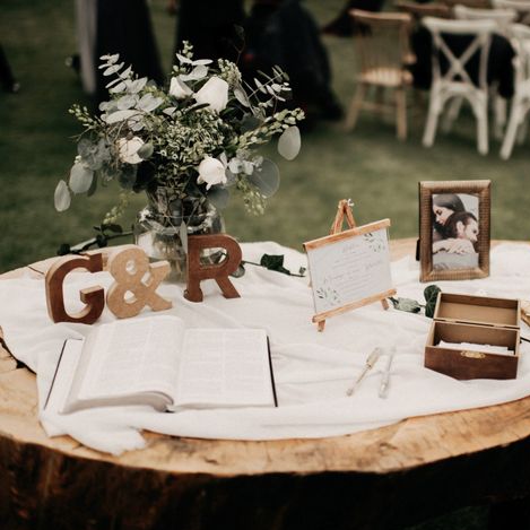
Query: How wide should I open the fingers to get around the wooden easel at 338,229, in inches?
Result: I'd estimate 5.1 in.
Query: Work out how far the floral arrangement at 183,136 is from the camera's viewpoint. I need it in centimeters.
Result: It's about 162.0 cm away.
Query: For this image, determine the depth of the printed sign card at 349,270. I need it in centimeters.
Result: 170.6 cm or so.
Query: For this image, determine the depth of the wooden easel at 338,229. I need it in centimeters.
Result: 171.1 cm, roughly.
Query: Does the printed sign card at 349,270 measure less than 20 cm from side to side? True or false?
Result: true
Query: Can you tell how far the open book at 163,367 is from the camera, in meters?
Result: 1.495 m.
